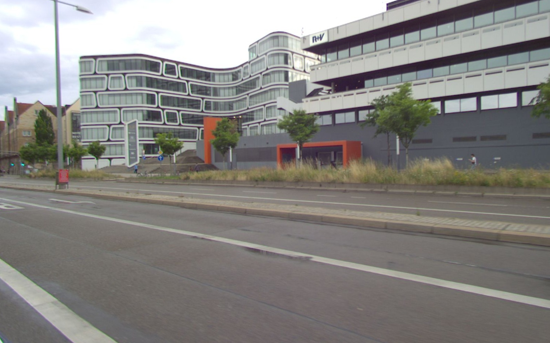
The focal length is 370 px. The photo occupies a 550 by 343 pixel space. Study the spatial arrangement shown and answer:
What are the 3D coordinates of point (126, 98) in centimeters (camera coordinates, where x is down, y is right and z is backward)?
(-1517, -3172, -7995)

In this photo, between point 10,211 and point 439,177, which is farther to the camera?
point 439,177

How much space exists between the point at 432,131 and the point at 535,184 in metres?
24.5

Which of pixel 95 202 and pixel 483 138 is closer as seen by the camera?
pixel 95 202

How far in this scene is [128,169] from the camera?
69.8 meters

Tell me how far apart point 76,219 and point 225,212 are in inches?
164

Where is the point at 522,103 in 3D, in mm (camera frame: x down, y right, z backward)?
(-6331, 23614, -33760)

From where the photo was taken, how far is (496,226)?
22.6 ft

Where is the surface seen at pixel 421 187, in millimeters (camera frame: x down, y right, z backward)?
(849, 7978, -19567)

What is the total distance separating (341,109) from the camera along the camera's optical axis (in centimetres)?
4686

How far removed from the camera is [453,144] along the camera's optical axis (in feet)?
125

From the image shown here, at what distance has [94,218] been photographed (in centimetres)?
1090

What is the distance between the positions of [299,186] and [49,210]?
1508cm

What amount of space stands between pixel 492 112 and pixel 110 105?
239 feet

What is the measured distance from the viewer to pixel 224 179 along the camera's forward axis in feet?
102

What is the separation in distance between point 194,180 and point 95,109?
57.5 metres

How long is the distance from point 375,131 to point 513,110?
13.1 metres

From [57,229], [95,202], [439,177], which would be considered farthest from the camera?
[439,177]

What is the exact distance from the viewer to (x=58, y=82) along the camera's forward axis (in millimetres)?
25130

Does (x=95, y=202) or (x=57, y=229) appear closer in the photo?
(x=57, y=229)

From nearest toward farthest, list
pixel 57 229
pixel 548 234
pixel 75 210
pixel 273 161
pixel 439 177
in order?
pixel 548 234
pixel 57 229
pixel 75 210
pixel 439 177
pixel 273 161

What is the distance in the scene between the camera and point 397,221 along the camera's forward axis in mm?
7992

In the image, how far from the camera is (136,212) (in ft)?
39.5
